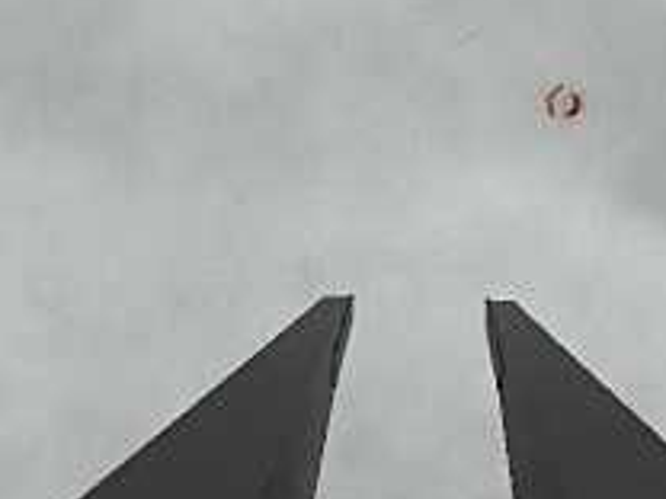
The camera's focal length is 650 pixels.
Input: What's the as-the-crow-flies distance from the nut @ (577, 103) to the spot at (366, 97)?
Output: About 5.9 centimeters apart.
Input: At what distance from the camera does the nut @ (577, 103) appear?
Output: 16.7 centimeters, roughly.
Input: Next, the distance between the spot at (462, 215) and the spot at (654, 139).
Output: Straight line: 6.4 centimeters.
Input: Estimate the distance from the camera to the spot at (360, 308).
Output: 18.9 centimeters or so.
Input: Tell me the distance from the viewpoint to the spot at (184, 244).
Output: The spot at (184, 244) sits about 17.8 centimeters away.
